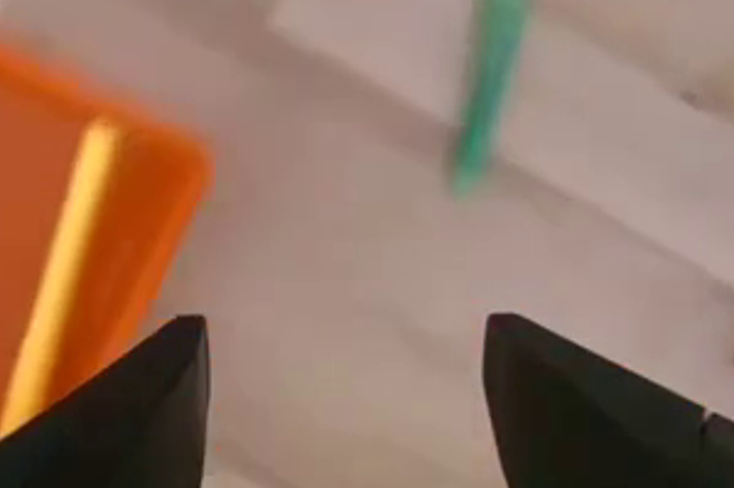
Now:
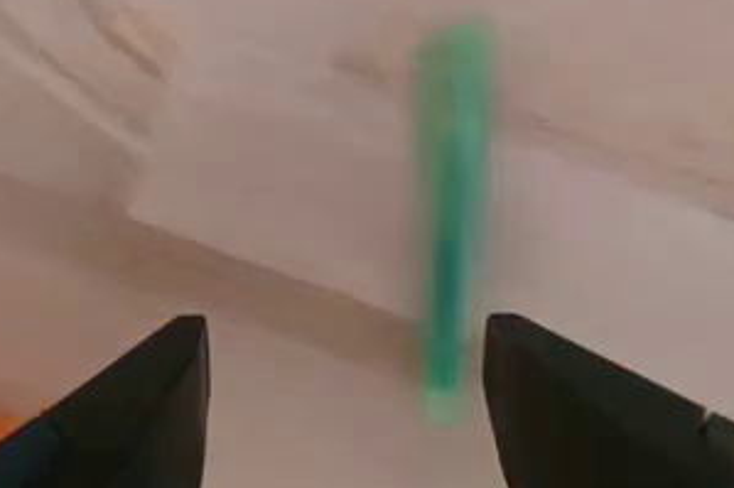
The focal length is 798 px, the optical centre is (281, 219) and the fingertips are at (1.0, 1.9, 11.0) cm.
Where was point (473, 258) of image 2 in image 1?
[503, 92]
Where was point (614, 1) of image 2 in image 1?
out of view
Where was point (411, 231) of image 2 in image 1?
[463, 65]
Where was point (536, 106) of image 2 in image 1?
out of view
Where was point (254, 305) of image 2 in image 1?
[349, 99]
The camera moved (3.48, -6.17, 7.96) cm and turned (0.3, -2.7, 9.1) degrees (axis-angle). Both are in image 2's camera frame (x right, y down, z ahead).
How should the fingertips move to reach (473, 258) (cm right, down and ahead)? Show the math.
In image 1: (503, 92)
Lens distortion: small
With the camera's turn undone = (503, 92) rotated by (-0.3, 2.7, -9.1) degrees = (521, 58)
Disparity in y = 58 - 258 = -200 px
Pixels from centre = 58 - 219 = -161 px
Depth = (focal length · move down - pixels from centre · move ahead) / disparity = (798 · (-6.17) - (-161) · 7.96) / (-200) = (-4923.66 - (-1281.56)) / (-200) = -3642.1 / (-200) = 18.2 cm
Right of the camera = (x - centre x) · depth / focal length = (473 - 281) · 18.2 / 798 = 4.4 cm
Down from the camera = (y - centre y) · depth / focal length = (258 - 219) · 18.2 / 798 = 0.9 cm
From the fingertips = (right, down, depth) - fingertips = (4.4, 0.9, 18.2) - (1.0, 1.9, 11.0) = (3.4, -1.0, 7.2) cm
Between the fingers? no
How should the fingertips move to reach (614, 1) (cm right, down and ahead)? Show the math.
In image 1: out of view, so can't triangulate
Depth by eye ≈ 17.5 cm
Right of the camera = (x - centre x) · depth / focal length = (614 - 281) · 17.5 / 798 = 7.3 cm
Down from the camera = (y - centre y) · depth / focal length = (1 - 219) · 17.5 / 798 = -4.8 cm
From the fingertips = (right, down, depth) - fingertips = (7.3, -4.8, 17.5) - (1.0, 1.9, 11.0) = (6.3, -6.7, 6.5) cm
Between the fingers? no
